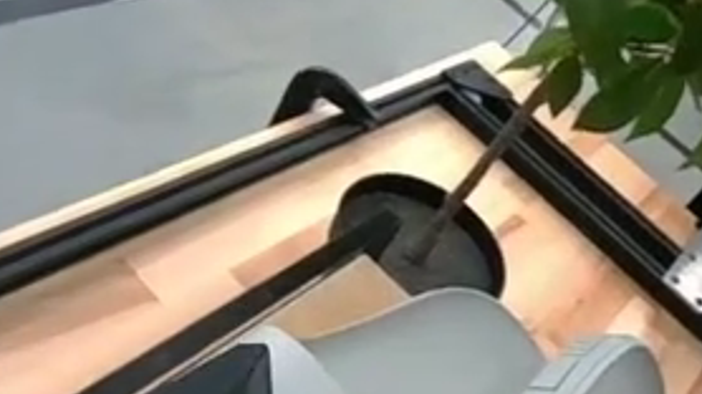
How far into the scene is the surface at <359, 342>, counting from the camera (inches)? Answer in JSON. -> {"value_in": 14.6}
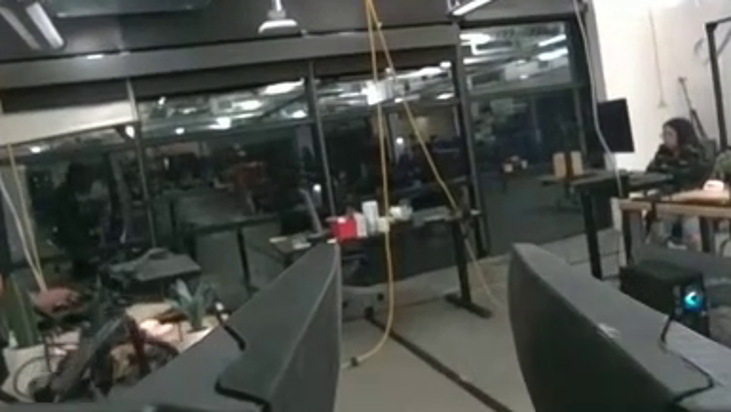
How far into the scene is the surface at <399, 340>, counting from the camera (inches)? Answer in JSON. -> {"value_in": 174.6}
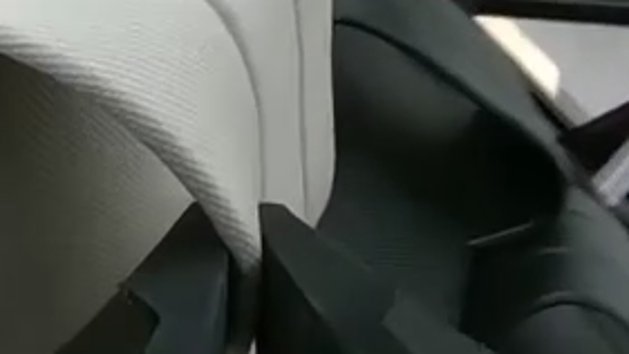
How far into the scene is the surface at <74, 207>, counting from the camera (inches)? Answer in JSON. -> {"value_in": 5.7}
